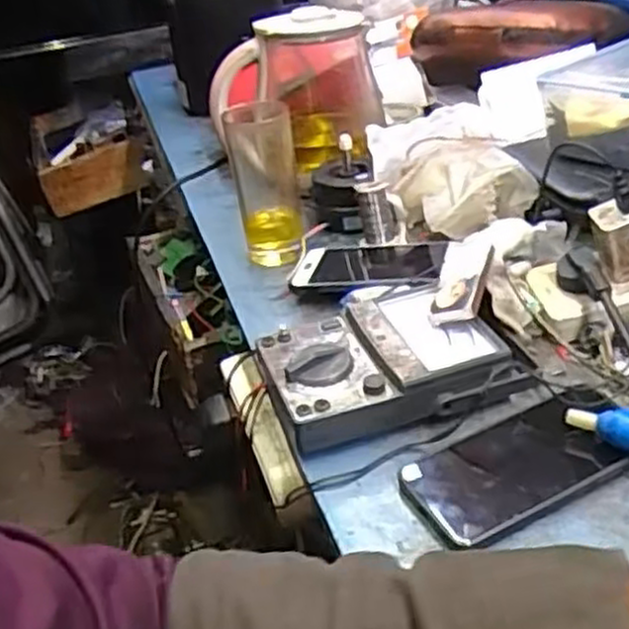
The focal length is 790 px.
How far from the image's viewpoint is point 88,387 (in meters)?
1.850

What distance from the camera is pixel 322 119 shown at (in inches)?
38.34

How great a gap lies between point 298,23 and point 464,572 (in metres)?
0.676

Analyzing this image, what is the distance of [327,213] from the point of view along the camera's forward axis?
0.838 metres

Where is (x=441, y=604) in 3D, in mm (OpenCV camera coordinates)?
(54, 122, 338)

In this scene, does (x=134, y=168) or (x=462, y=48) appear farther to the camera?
(x=134, y=168)

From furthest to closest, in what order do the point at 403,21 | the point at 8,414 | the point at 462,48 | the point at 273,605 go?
the point at 8,414 → the point at 403,21 → the point at 462,48 → the point at 273,605

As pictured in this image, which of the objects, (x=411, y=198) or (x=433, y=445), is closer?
(x=433, y=445)

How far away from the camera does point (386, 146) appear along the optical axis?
2.779 feet

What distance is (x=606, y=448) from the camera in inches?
20.57

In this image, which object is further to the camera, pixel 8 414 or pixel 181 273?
pixel 8 414

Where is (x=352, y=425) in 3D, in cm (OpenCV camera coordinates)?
(2.7, 7.6, 54.8)

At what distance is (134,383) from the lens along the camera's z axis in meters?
1.707

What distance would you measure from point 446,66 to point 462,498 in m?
0.742

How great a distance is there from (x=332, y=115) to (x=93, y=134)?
0.692 metres

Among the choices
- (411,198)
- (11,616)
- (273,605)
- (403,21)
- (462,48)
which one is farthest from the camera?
(403,21)

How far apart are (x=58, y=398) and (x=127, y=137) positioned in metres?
0.752

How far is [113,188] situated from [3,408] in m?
0.789

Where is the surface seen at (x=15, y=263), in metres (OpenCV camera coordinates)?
(-0.740, -0.129, 1.983)

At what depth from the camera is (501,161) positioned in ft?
2.454

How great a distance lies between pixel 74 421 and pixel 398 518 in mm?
1456

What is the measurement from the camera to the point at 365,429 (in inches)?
21.72

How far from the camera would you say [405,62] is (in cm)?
115.0
